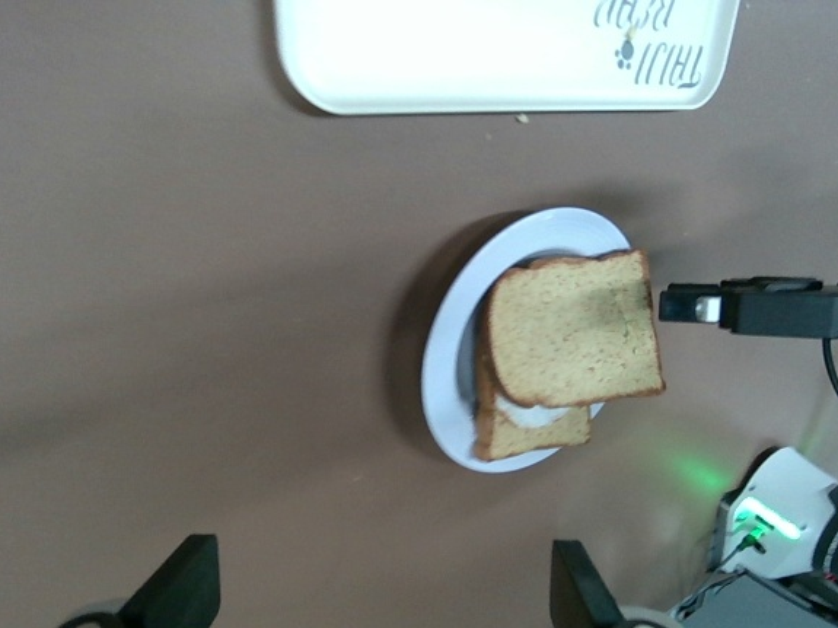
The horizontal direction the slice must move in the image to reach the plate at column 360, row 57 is left.
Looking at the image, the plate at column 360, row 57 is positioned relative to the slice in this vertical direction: up.
